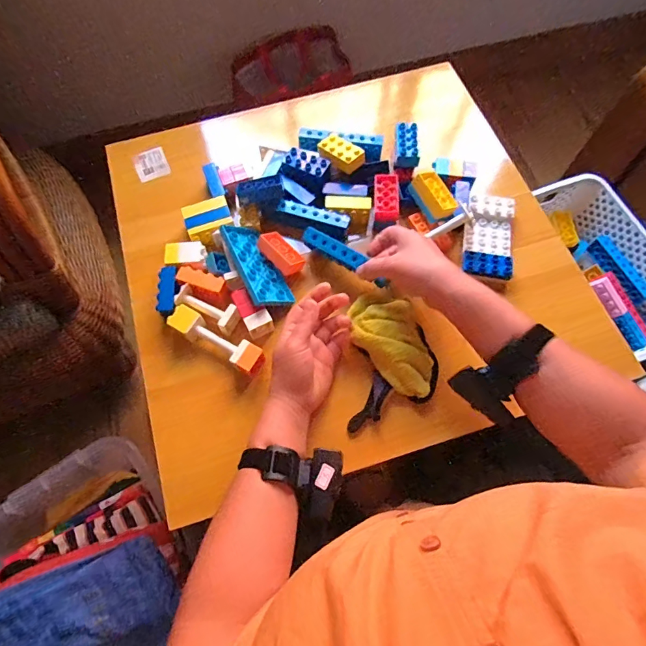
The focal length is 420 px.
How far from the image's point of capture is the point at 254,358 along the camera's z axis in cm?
51.0

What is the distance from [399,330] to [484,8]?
4.922 feet

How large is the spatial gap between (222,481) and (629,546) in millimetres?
422

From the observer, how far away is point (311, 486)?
42.9 cm

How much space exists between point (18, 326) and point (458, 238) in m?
0.712

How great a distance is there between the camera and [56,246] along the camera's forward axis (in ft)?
2.518

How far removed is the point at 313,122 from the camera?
61.45 inches

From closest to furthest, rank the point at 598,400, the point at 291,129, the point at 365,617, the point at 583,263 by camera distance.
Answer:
the point at 365,617, the point at 598,400, the point at 583,263, the point at 291,129

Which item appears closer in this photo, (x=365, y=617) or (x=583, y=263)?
(x=365, y=617)

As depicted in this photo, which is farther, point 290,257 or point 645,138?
point 645,138

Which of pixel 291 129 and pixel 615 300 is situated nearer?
pixel 615 300

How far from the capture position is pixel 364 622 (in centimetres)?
21.3

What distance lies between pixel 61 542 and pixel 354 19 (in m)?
1.619

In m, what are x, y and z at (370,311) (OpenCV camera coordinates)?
(0.057, -0.013, 0.515)

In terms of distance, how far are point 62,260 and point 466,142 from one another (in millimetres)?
1244

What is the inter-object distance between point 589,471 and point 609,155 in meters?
0.811

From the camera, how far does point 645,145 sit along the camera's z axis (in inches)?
33.14

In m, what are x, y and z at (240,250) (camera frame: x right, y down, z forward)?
(-0.111, -0.096, 0.563)

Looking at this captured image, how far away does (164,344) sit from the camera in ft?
1.769

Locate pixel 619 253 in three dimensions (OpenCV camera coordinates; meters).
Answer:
(0.509, -0.118, 0.754)

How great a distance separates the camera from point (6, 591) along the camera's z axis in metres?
0.538

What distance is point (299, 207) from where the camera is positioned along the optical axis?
1.978ft

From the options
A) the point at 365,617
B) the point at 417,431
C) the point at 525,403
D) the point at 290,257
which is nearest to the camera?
the point at 365,617
